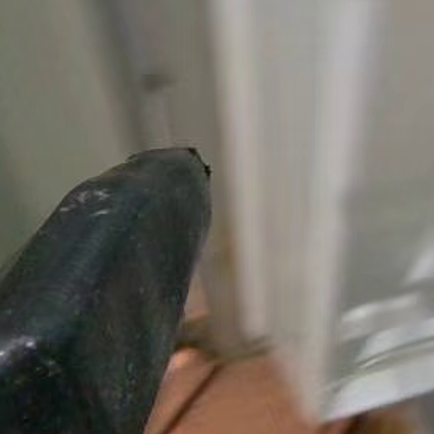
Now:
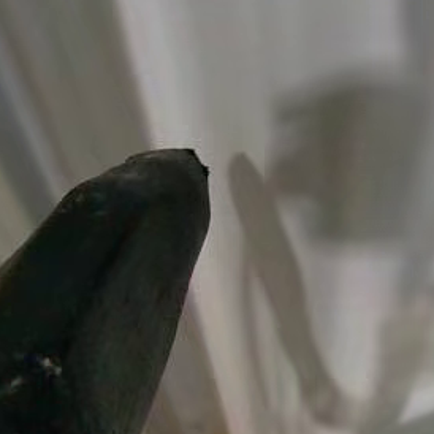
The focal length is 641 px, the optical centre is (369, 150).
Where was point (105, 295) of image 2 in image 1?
on the gripper
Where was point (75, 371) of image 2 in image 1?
on the gripper
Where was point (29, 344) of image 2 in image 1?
on the gripper
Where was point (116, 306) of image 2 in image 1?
on the gripper
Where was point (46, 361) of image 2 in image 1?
on the gripper
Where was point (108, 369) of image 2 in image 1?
on the gripper
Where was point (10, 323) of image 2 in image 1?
on the gripper
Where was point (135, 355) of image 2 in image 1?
on the gripper
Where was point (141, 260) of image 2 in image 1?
on the gripper
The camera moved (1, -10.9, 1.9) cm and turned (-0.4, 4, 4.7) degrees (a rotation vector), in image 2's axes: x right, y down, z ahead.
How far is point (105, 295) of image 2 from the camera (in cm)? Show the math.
Match in image 1: it moves with the camera, so can't triangulate
Estimated depth ≈ 6.7 cm
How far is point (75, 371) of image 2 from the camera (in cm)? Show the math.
Match in image 1: it moves with the camera, so can't triangulate
Estimated depth ≈ 6.2 cm
